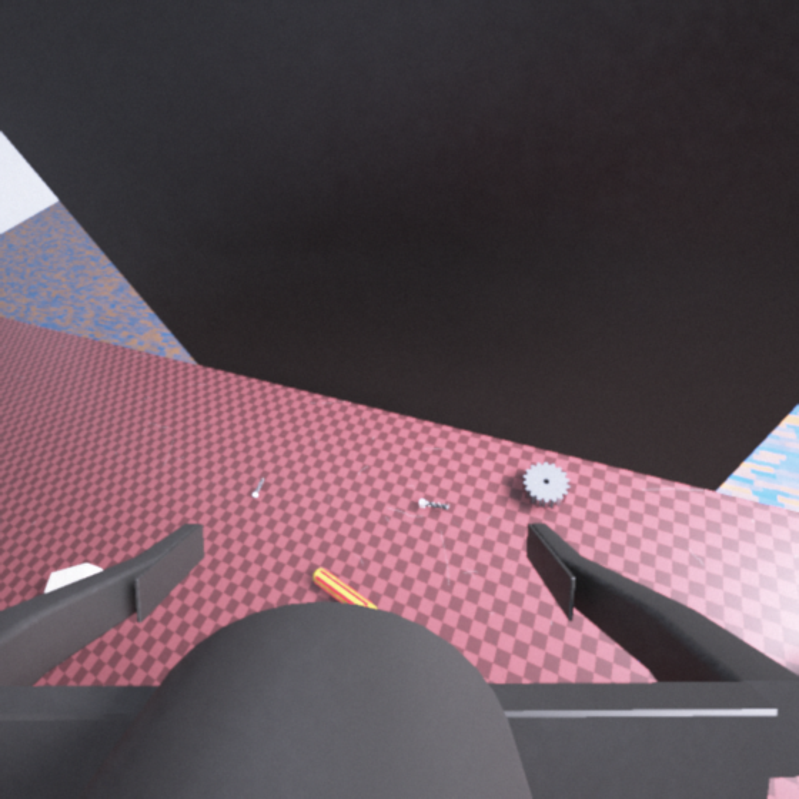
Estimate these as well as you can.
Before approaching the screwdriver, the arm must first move 4.0 cm to the left and 13.7 cm down.
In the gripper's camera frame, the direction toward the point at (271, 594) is down.
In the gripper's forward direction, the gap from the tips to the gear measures 21.8 cm.
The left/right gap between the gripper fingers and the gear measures 14.7 cm to the right.
